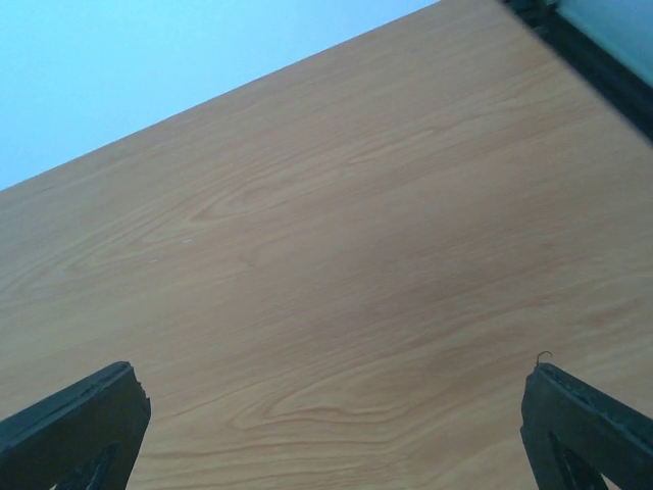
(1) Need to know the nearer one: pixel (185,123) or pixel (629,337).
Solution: pixel (629,337)
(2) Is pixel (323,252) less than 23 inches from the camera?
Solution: yes
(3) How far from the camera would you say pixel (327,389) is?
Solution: 9.7 inches
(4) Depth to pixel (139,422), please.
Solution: 3.6 inches
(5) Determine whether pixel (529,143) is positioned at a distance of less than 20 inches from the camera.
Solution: yes
